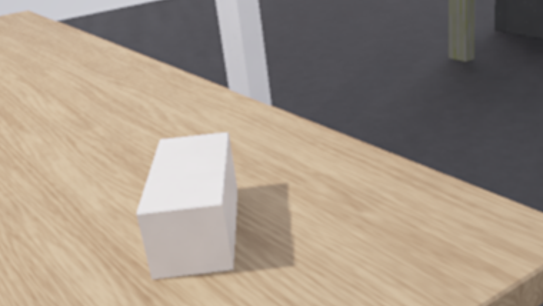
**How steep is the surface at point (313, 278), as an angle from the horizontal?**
approx. 0 deg

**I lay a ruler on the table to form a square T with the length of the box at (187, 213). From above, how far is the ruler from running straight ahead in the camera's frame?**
approx. 89 deg

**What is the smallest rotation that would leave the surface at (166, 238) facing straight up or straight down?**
approx. 90 deg

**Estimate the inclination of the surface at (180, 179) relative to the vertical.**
approx. 90 deg

